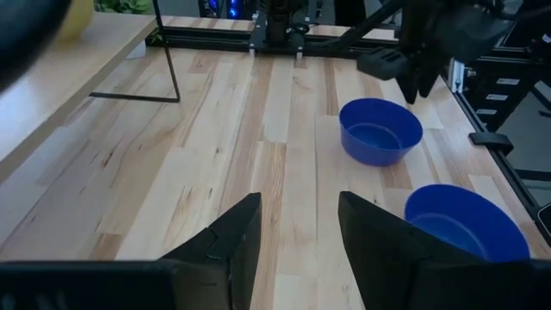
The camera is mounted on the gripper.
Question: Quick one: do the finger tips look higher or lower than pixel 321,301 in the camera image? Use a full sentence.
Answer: The finger tips are higher in the camera image.

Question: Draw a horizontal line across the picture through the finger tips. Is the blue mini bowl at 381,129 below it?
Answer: No.

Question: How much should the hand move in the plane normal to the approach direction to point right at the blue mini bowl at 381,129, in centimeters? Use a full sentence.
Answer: To line the gripper up with the blue mini bowl at 381,129 in its own frame, it should move 16.6cm right and 6.1cm down.

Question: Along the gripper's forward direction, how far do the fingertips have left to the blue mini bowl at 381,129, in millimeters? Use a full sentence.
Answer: For the fingertips to be even with the blue mini bowl at 381,129, the arm must advance 364mm.

